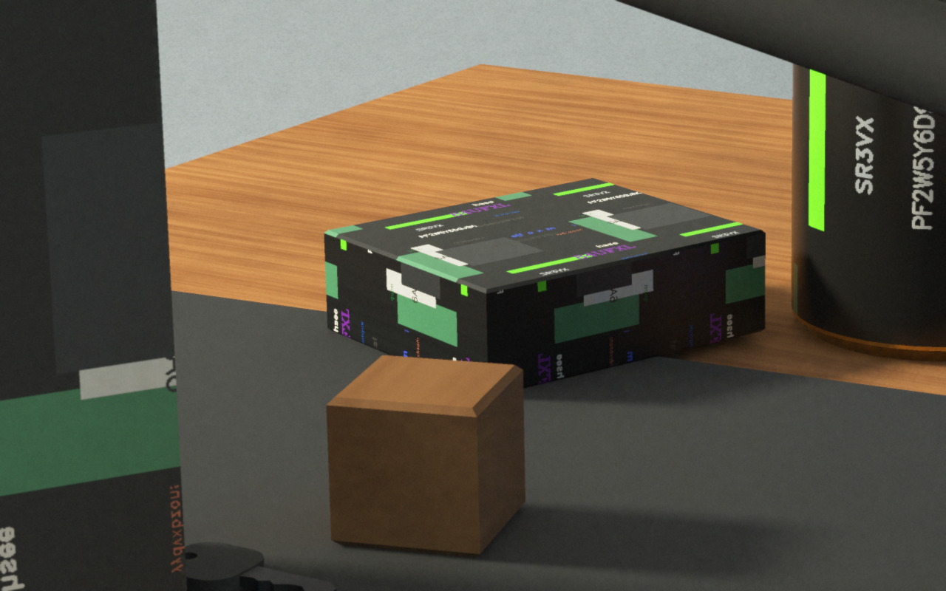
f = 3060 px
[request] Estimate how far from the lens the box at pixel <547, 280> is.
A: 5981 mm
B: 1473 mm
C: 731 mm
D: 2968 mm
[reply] C: 731 mm
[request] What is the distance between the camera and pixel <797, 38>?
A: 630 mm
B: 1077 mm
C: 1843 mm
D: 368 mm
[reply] A: 630 mm
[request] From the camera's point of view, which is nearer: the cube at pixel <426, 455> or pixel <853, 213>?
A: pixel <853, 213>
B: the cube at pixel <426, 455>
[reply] B: the cube at pixel <426, 455>
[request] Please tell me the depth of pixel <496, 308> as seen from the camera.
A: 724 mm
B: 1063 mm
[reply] A: 724 mm
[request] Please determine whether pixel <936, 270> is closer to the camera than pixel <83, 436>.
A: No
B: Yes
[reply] A: No
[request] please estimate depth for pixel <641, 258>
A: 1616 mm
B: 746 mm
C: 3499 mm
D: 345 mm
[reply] B: 746 mm
